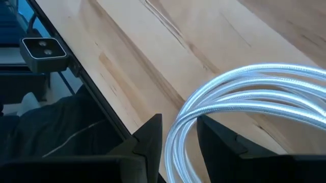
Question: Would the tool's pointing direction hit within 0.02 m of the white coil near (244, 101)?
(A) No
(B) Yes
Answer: A

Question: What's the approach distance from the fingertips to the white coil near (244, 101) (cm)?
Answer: 0.9 cm

